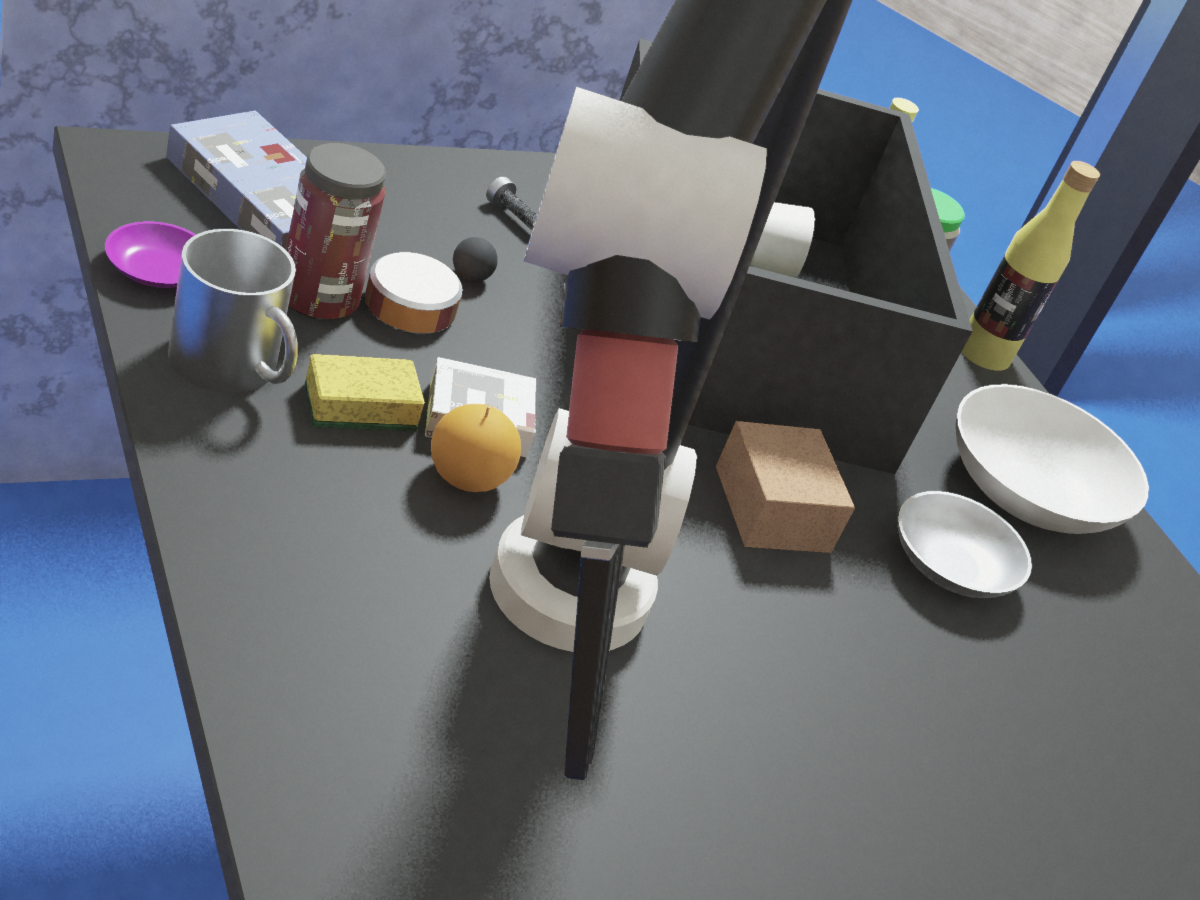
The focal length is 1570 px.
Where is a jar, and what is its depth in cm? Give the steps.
Pixel: (334, 229)
Edges: (315, 318), (350, 145)
Size in pixels = √((350 - 315)² + (318 - 145)²) = 177 px
Actual size ≈ 15.4 cm
Depth = focal length × actual size / size in pixels = 1570 × 15.4 / 177 = 136.6 cm
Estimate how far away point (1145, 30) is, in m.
3.03
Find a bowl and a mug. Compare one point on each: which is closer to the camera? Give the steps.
Bowl: at (1048, 460), depth ≈ 154.7 cm
Mug: at (229, 322), depth ≈ 124.1 cm
Comparison: 124.1 < 154.7
Closer to the camera: mug
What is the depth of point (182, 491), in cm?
118.9
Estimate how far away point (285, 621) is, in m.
1.12
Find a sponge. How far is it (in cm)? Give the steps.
Pixel: (363, 393)
Edges: (306, 390), (422, 397)
Size in pixels = √((422 - 306)² + (397 - 390)²) = 116 px
Actual size ≈ 9.4 cm
Depth = focal length × actual size / size in pixels = 1570 × 9.4 / 116 = 127.2 cm
